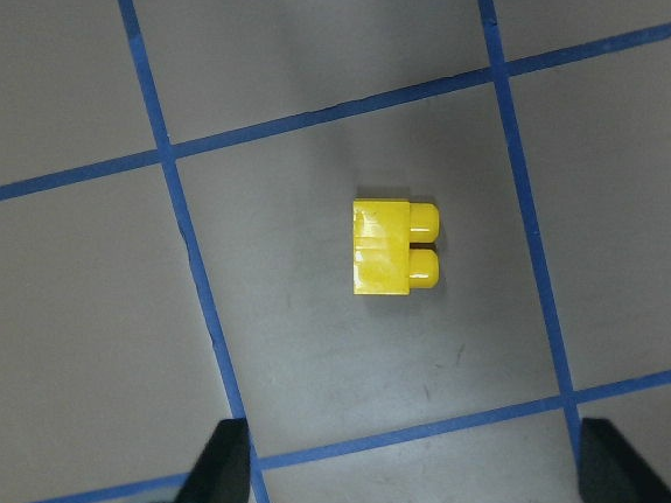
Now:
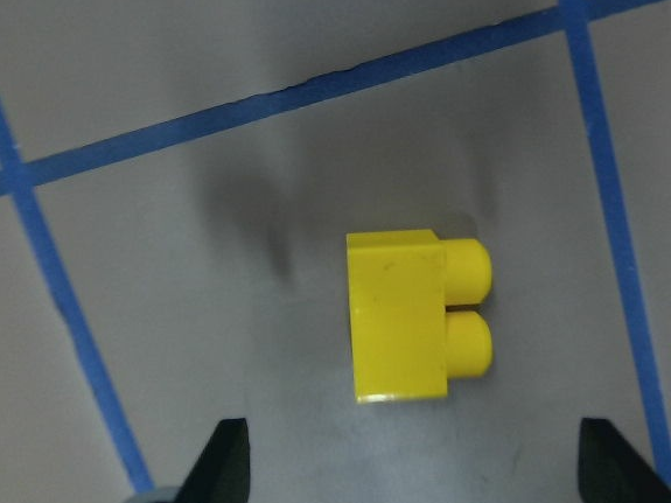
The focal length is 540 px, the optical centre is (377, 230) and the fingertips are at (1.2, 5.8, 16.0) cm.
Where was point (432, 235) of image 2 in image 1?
[406, 200]
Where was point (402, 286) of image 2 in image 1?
[384, 224]
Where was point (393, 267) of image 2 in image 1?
[378, 214]
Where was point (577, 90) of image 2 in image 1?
[500, 118]
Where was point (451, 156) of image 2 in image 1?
[421, 155]
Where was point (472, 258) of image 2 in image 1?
[428, 213]
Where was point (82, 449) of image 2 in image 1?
[186, 324]
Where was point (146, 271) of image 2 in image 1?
[234, 215]
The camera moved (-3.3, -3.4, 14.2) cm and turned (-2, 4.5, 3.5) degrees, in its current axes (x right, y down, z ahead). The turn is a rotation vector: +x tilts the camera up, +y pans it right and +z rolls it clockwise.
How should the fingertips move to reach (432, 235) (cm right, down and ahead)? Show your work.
In image 1: (406, 200)
Lens distortion: small
Corrected for the turn = (406, 200) rotated by (2, -4.5, -3.5) degrees = (361, 181)
Parallax in x = 361 - 432 = -71 px
Pixels from centre = 361 - 377 = -16 px
Depth = (focal length * move right - pixels from centre * move ahead) / parallax = (540 * (-3.3) - (-16) * 14.2) / (-71) = (-1782 - (-227.2)) / (-71) = -1554.8 / (-71) = 21.9 cm
Right of the camera = (x - centre x) * depth / focal length = (432 - 377) * 21.9 / 540 = 2.2 cm
Down from the camera = (y - centre y) * depth / focal length = (235 - 230) * 21.9 / 540 = 0.2 cm
From the fingertips = (right, down, depth) - fingertips = (2.2, 0.2, 21.9) - (1.2, 5.8, 16.0) = (1.0, -5.6, 5.9) cm
Between the fingers? no
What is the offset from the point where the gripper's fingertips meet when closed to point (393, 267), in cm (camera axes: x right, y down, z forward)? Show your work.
In image 1: (378, 214)
Lens distortion: small
Corrected for the turn = (378, 214) rotated by (2, -4.5, -3.5) degrees = (334, 196)
Parallax in y = 196 - 267 = -71 px
Pixels from centre = 196 - 230 = -34 px
Depth = (focal length * move down - pixels from centre * move ahead) / parallax = (540 * (-3.4) - (-34) * 14.2) / (-71) = (-1836 - (-482.8)) / (-71) = -1353.2 / (-71) = 19.1 cm
Right of the camera = (x - centre x) * depth / focal length = (393 - 377) * 19.1 / 540 = 0.6 cm
Down from the camera = (y - centre y) * depth / focal length = (267 - 230) * 19.1 / 540 = 1.3 cm
From the fingertips = (right, down, depth) - fingertips = (0.6, 1.3, 19.1) - (1.2, 5.8, 16.0) = (-0.6, -4.5, 3.1) cm
Between the fingers? no
